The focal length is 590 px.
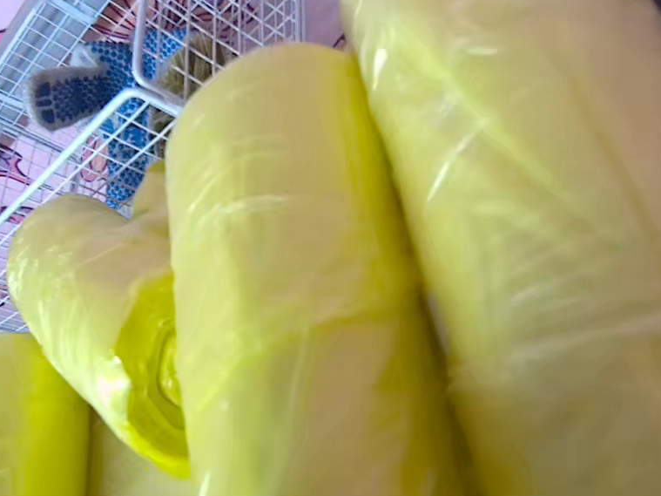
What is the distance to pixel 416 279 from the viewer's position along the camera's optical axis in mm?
92

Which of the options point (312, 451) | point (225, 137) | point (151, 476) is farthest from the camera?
point (151, 476)

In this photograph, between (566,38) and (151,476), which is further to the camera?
(151,476)

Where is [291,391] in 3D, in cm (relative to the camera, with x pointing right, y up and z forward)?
(-0.5, -1.8, 7.8)

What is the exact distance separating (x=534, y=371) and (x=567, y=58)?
0.042 meters

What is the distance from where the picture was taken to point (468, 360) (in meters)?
0.080

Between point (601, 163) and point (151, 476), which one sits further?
point (151, 476)

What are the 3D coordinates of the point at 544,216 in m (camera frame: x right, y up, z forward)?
(0.028, 0.004, 0.077)

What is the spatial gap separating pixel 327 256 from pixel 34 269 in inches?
6.21

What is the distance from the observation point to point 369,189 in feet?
0.317

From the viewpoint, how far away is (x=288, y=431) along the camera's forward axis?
0.250 ft

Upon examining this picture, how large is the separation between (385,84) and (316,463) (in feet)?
0.195

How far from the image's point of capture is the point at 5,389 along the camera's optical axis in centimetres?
22.5

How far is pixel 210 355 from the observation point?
8.7 centimetres

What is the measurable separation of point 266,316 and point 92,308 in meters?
0.094

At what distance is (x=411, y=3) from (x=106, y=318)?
10.3cm

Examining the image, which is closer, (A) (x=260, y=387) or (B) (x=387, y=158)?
(A) (x=260, y=387)

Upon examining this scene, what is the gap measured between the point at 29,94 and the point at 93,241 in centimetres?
14.8

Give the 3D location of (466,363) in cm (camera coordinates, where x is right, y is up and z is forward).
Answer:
(1.9, -1.5, 8.0)

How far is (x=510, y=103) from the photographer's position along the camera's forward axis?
3.32 inches

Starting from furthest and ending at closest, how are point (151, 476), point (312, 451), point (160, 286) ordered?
1. point (151, 476)
2. point (160, 286)
3. point (312, 451)

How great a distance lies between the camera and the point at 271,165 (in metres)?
0.095

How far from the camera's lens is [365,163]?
9.9 cm
